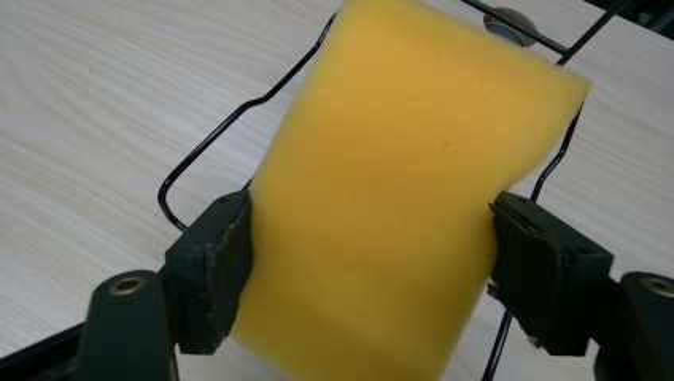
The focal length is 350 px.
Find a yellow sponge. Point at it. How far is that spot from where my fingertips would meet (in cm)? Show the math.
Where the fingertips would meet: pixel (363, 210), depth ≈ 11.2 cm
Yellow sponge: pixel (431, 111), depth ≈ 8.8 cm
Forward = object depth − fingertip depth = 8.8 − 11.2 = -2.4 cm
Right of the fingertips ≈ 1.5 cm
Down from the fingertips ≈ -2.6 cm
Straight-line distance = √(forward² + right² + down²) = √((-2.4)² + 1.5² + (-2.6)²) = 3.8 cm
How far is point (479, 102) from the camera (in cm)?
8.7
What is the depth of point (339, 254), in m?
0.09
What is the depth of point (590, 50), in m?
0.30
